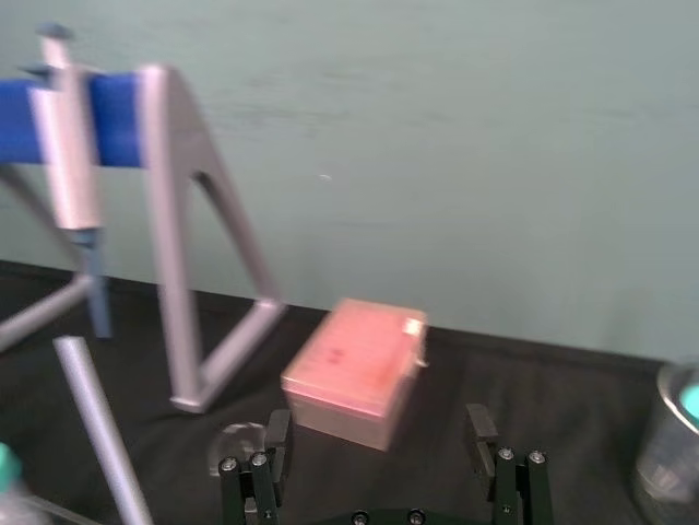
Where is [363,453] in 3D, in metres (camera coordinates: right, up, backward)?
(0.007, -0.141, -0.329)

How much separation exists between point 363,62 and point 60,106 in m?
0.411

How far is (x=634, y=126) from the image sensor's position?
53.2 centimetres

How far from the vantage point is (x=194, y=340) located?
364mm

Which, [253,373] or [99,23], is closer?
[253,373]

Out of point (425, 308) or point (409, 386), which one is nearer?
point (409, 386)

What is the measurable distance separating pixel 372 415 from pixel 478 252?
0.447 m

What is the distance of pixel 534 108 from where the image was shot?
559 millimetres

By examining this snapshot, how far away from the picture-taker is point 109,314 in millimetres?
523

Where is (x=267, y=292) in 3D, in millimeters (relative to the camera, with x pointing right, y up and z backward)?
(-95, -25, -474)

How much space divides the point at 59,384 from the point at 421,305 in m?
0.553

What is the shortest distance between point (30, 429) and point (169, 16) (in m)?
0.606

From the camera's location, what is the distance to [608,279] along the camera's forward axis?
0.640m

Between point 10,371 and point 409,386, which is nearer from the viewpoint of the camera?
point 409,386

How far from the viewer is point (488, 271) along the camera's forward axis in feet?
2.305

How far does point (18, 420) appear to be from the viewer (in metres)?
0.386

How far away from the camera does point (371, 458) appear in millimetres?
323
